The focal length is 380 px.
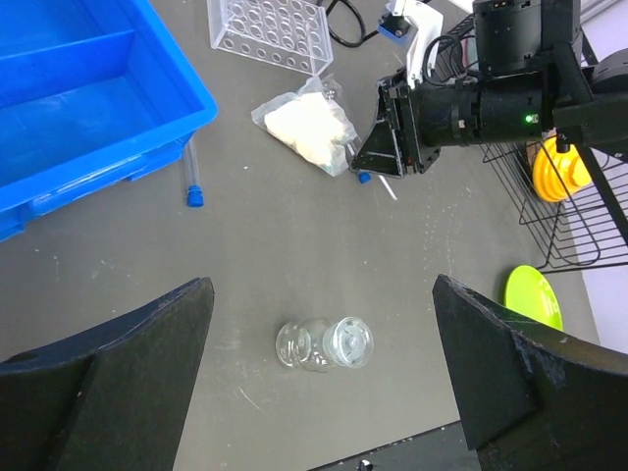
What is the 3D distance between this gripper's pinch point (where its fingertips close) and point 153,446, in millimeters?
76

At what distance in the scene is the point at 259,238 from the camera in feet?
1.217

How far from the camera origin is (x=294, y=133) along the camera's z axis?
404 millimetres

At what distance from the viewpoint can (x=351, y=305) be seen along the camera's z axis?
0.412m

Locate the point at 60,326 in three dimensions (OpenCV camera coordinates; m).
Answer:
(-0.181, 0.063, 0.266)

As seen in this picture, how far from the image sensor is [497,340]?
93mm

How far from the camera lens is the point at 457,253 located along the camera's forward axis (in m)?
0.537

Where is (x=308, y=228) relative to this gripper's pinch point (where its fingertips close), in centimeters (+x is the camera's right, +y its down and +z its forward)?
(-1.2, -2.8, 25.6)

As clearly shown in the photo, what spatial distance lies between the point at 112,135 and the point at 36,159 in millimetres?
57

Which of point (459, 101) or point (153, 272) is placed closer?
point (153, 272)

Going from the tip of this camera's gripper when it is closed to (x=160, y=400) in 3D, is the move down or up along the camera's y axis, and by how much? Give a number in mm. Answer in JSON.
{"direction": "down", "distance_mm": 26}

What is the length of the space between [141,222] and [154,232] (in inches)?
0.50

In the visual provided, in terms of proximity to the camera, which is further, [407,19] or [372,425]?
[372,425]

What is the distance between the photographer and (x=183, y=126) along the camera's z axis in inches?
10.48

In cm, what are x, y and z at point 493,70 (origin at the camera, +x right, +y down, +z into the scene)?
(13.9, -13.3, 30.4)

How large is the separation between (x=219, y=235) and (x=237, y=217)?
0.026 meters

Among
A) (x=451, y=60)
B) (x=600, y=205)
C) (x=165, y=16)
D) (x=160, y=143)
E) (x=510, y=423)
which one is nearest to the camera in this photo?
(x=510, y=423)

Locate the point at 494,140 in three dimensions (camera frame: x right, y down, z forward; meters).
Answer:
(0.155, -0.084, 0.337)

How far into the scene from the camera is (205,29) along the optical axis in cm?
39.7

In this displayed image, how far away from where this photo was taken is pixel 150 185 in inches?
12.81

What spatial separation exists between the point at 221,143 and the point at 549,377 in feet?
1.155

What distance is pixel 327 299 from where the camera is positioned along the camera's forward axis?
39.7cm

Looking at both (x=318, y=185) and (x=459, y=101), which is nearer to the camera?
(x=459, y=101)

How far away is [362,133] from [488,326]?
42.0cm

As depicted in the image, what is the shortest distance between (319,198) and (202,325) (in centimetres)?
29.8

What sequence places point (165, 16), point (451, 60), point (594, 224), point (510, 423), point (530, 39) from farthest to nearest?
point (594, 224) → point (451, 60) → point (165, 16) → point (530, 39) → point (510, 423)

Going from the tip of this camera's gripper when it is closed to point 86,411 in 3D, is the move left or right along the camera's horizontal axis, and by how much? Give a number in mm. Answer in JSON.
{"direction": "left", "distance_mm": 45}
